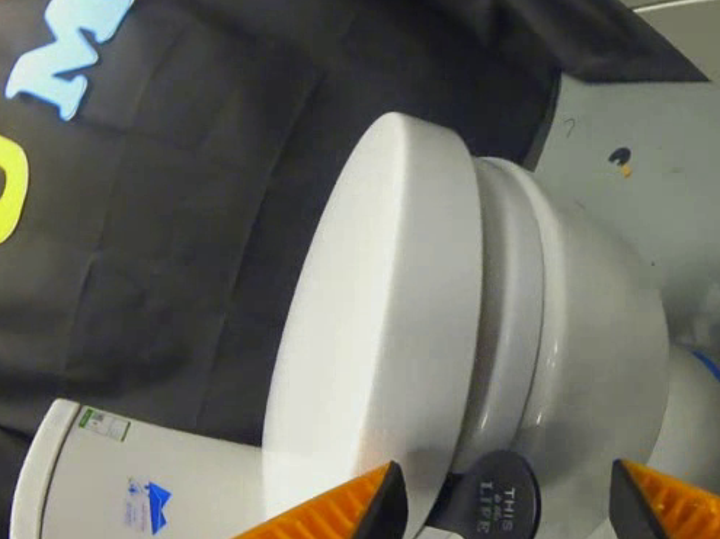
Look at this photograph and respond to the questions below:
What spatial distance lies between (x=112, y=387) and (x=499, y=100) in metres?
1.177

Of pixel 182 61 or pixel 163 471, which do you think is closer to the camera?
pixel 163 471

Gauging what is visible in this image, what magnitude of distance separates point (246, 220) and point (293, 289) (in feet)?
0.633

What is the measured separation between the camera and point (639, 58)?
0.676 m

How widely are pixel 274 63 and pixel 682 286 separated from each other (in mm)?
877

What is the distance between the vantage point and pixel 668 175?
543 mm

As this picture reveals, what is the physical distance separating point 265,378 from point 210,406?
16.6 centimetres

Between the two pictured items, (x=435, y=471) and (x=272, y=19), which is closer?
(x=435, y=471)

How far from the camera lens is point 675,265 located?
494 millimetres

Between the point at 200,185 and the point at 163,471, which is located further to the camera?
the point at 200,185

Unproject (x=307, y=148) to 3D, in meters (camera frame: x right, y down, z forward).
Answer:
(-0.117, -0.275, 0.944)

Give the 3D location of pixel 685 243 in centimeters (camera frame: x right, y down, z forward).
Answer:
(39.7, -4.0, 48.8)

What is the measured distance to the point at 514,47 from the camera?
898mm

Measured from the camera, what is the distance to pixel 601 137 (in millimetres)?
702

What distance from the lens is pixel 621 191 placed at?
623 mm

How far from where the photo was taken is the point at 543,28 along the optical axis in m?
0.792

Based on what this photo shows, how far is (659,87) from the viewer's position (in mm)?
603

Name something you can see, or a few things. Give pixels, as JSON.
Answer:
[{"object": "tank", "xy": [121, 494]}, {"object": "toilet lid", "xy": [374, 311]}, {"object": "seat", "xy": [521, 311]}]
